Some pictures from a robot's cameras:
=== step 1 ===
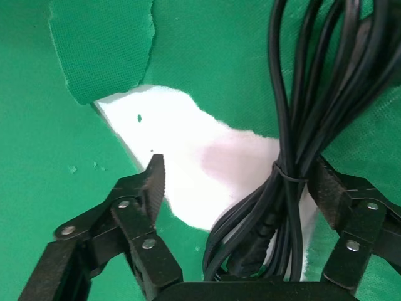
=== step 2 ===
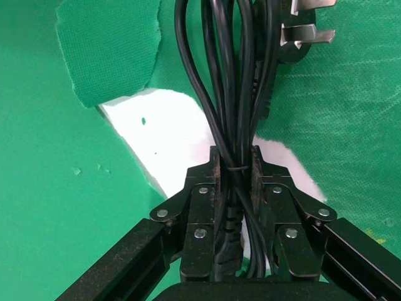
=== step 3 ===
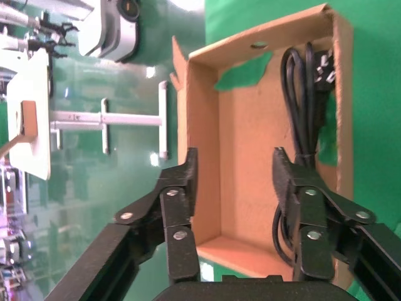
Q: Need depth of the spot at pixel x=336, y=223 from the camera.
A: About 4 inches
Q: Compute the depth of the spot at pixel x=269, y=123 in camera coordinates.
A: About 12 inches
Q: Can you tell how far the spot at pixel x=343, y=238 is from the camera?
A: About 4 inches
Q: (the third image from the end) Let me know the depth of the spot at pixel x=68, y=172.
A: About 9 inches
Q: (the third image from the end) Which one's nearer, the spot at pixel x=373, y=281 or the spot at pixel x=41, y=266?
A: The spot at pixel x=41, y=266
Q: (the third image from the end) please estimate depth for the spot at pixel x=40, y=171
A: About 9 inches
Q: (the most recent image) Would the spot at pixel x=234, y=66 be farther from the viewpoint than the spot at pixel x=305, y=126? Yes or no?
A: Yes
